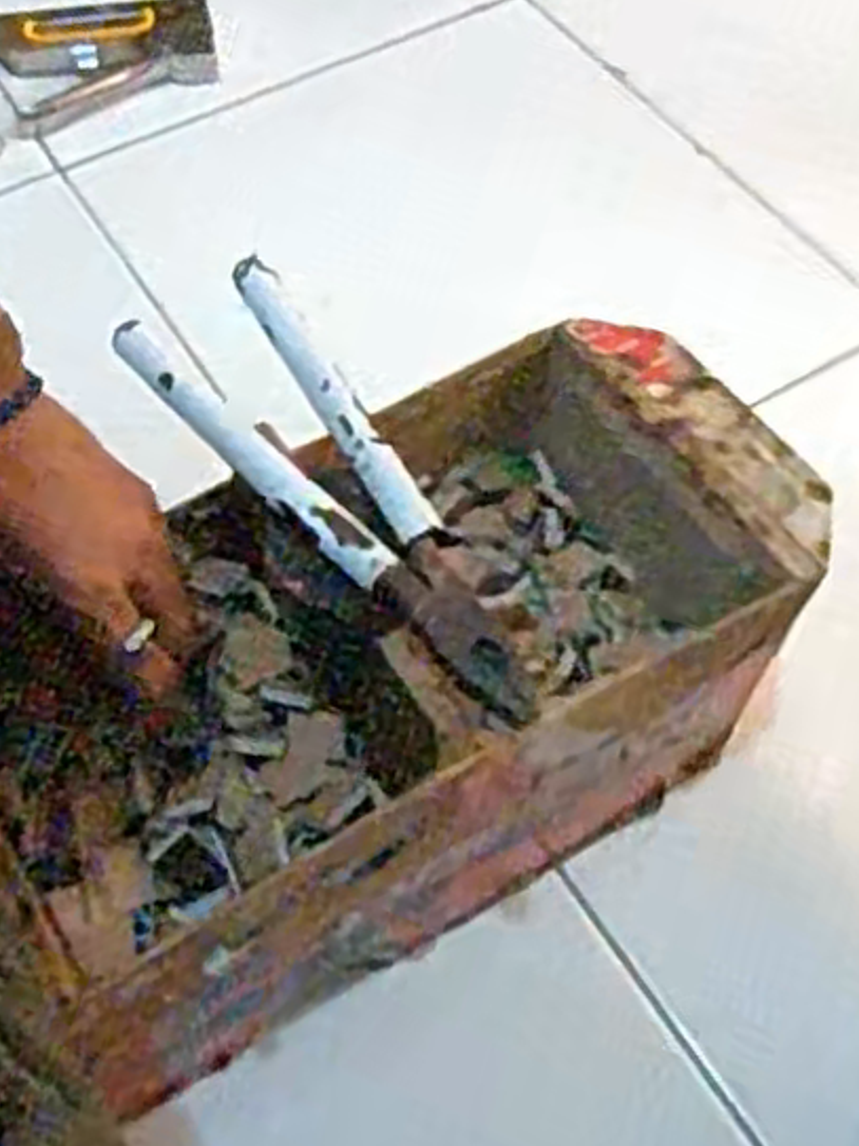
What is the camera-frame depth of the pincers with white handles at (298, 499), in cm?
49.0
